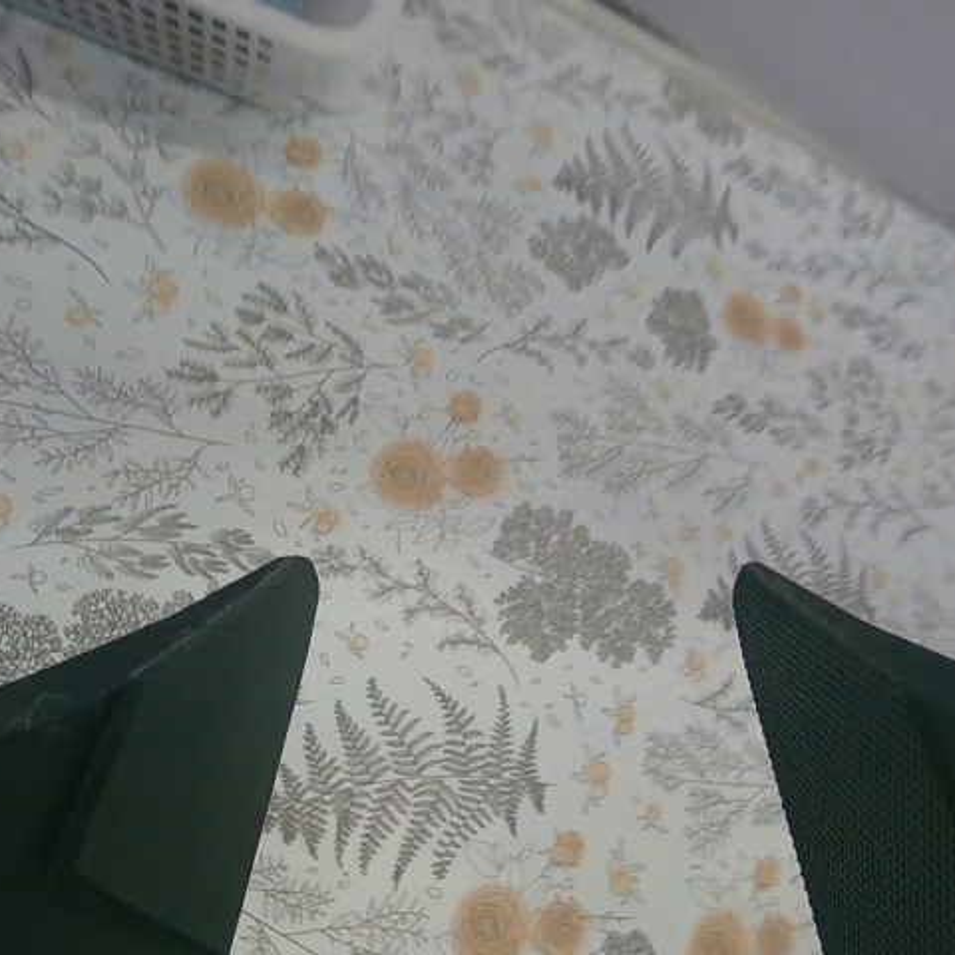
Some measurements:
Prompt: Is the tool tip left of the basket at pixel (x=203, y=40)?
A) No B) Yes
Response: A

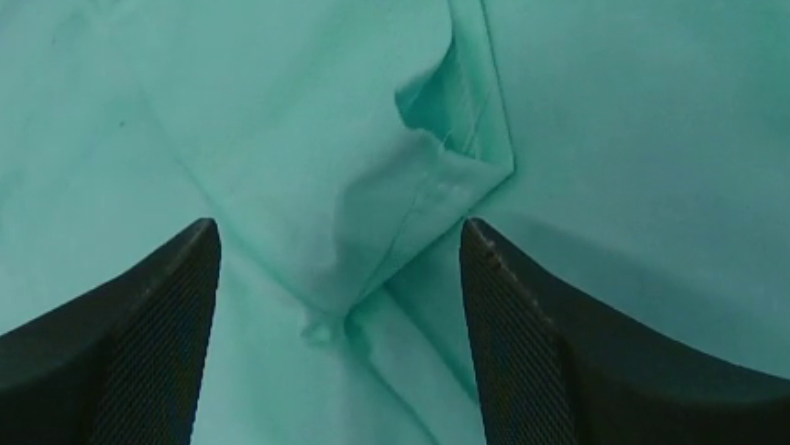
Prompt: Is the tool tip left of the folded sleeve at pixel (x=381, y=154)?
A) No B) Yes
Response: B

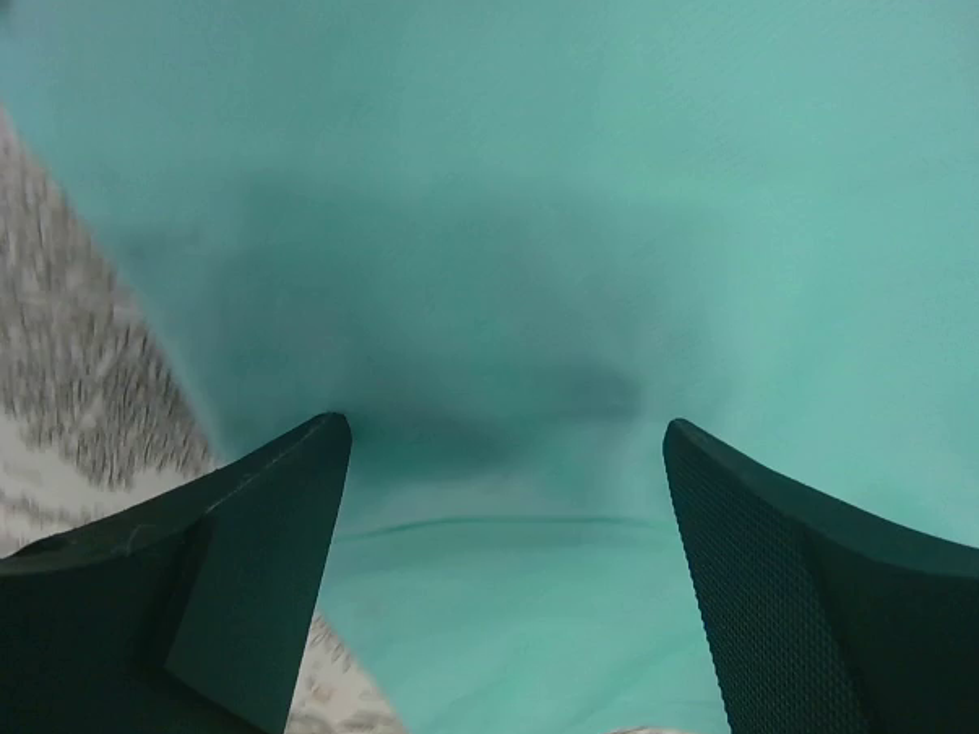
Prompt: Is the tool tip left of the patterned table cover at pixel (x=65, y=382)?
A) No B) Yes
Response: A

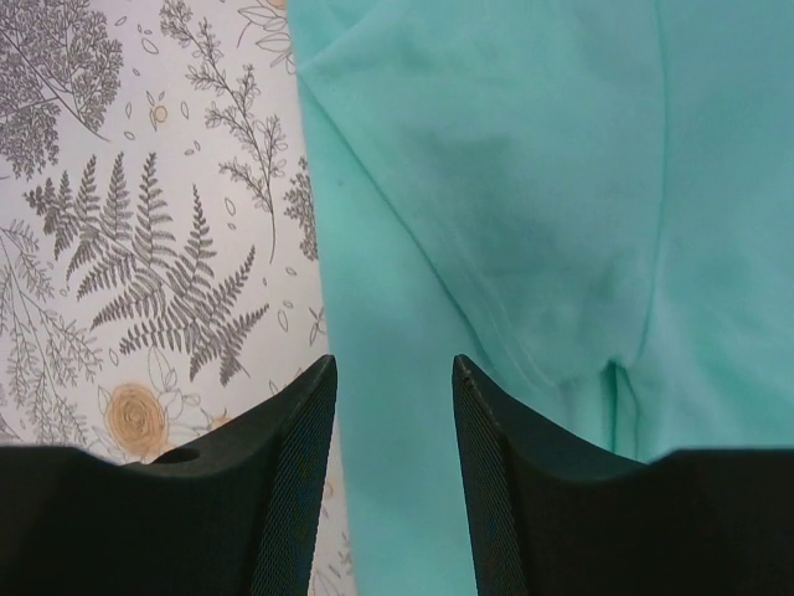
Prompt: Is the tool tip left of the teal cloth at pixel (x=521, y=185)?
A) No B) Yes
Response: B

